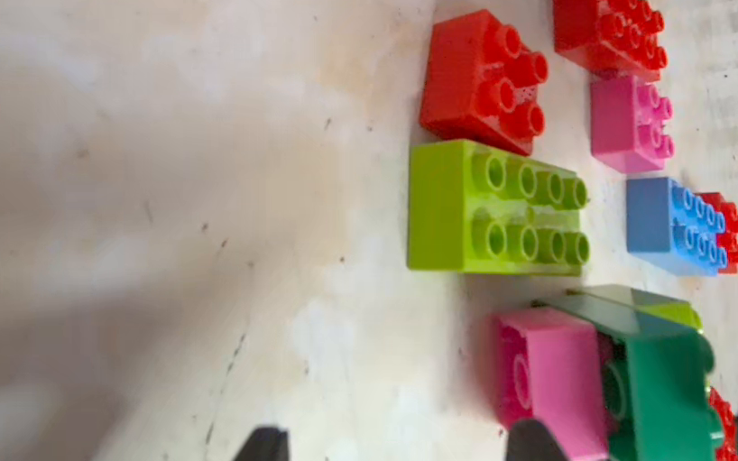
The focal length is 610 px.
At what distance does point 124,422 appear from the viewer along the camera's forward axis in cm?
11.4

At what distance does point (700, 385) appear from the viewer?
15.2cm

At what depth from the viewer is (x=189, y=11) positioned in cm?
11.9

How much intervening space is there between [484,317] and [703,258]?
152 millimetres

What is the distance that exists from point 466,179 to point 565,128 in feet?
0.332

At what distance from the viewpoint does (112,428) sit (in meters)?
0.113

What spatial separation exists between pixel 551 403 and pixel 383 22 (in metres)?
0.103

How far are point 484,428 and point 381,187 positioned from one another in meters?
0.077

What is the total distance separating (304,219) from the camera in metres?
0.141

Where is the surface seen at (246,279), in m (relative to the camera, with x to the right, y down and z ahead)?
(-0.025, 0.008, 0.131)

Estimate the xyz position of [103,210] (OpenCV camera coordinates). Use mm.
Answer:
(-46, -4, 110)

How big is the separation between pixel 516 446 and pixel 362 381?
6.4 cm

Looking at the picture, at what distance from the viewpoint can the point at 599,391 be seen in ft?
0.538

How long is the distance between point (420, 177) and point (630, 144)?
0.398 feet

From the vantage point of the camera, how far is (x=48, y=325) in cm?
10.4

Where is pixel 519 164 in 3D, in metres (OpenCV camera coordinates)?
(0.042, -0.018, 0.168)

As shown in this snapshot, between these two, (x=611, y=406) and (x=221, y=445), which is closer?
(x=221, y=445)

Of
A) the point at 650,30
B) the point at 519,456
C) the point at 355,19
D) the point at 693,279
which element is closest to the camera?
the point at 519,456

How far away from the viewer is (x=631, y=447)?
156 millimetres

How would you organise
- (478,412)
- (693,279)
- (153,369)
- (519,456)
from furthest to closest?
(693,279) → (478,412) → (153,369) → (519,456)

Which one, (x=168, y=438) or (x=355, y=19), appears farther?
(x=355, y=19)

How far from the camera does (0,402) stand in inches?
3.96

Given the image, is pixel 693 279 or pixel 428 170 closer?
pixel 428 170
